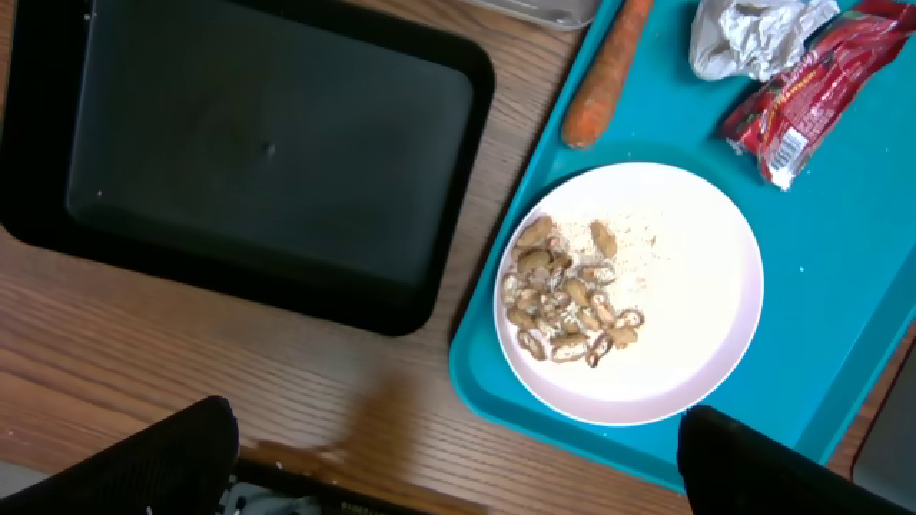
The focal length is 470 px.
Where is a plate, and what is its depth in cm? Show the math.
Location: (687, 344)
Edges: (495, 293), (763, 293)
Size in the image = 763 - 495 = 268 px
Physical size: about 18.8 cm
Distance from the camera = focal length * physical size / size in the image = 470 * 18.8 / 268 = 33.0 cm
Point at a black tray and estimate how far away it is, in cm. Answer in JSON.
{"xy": [258, 158], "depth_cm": 30.8}
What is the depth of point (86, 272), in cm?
31.7
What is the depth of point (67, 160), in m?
0.300
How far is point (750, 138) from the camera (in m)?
0.293
